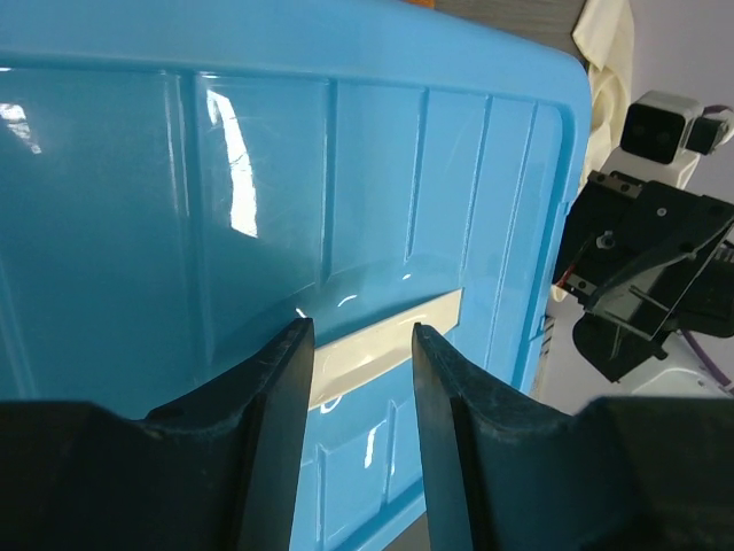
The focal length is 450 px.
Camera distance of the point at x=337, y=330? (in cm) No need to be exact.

16

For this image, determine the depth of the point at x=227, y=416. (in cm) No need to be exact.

7

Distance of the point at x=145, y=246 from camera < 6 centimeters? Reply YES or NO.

NO

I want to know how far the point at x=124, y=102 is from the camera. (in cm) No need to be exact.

9

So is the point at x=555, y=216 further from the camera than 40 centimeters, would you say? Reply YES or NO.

NO

